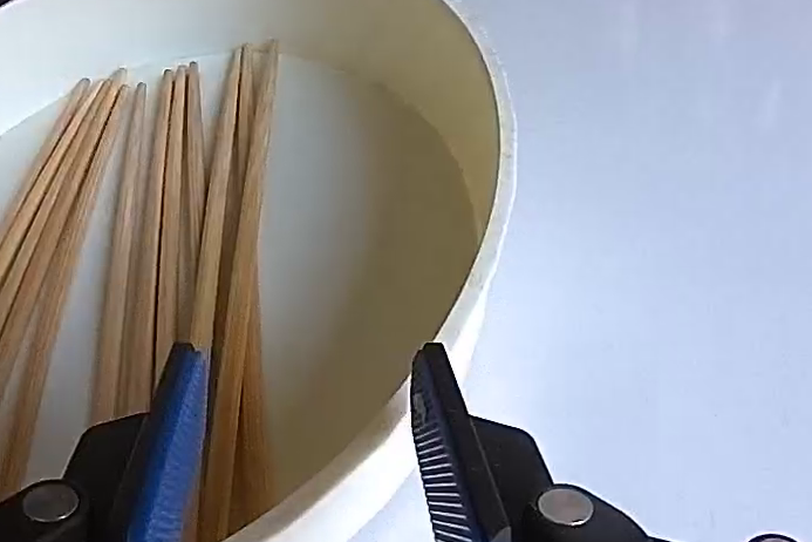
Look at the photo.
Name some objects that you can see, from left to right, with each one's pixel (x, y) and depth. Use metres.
wooden chopstick: [107, 385], 0.223 m
wooden chopstick: [142, 371], 0.222 m
wooden chopstick: [169, 292], 0.242 m
wooden chopstick: [202, 318], 0.228 m
wooden chopstick: [251, 498], 0.183 m

